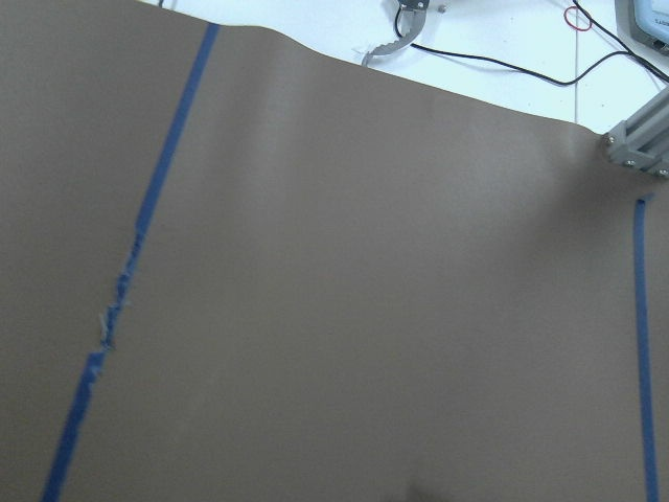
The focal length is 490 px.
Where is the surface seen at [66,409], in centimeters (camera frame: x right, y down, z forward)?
(-19.4, 11.2, 35.0)

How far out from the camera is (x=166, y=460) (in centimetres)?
34.4

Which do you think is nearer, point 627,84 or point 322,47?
point 322,47

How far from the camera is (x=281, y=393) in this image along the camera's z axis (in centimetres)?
36.6

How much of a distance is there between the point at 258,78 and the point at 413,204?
0.191 m

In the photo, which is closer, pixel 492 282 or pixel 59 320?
pixel 59 320

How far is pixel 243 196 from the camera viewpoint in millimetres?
422

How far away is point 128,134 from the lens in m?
0.434

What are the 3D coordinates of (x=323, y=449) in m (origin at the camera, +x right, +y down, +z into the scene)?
(-0.008, 0.142, 0.354)

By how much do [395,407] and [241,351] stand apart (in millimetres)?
125

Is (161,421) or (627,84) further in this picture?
(627,84)

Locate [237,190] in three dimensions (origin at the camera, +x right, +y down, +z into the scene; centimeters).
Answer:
(-8.5, -5.5, 42.3)

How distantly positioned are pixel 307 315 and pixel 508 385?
0.547ft

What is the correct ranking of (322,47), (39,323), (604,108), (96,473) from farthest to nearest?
1. (604,108)
2. (322,47)
3. (39,323)
4. (96,473)

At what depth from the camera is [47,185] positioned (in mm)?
411

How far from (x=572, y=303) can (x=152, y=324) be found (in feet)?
1.126

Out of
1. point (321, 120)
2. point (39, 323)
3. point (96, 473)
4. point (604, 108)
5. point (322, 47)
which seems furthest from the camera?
point (604, 108)

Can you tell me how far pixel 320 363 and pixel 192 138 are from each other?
23.0cm

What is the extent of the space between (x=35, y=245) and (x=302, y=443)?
0.871 feet

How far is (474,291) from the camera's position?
407 millimetres

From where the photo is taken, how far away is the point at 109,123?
0.436 meters

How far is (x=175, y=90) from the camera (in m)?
0.453

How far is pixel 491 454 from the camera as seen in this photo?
361 mm
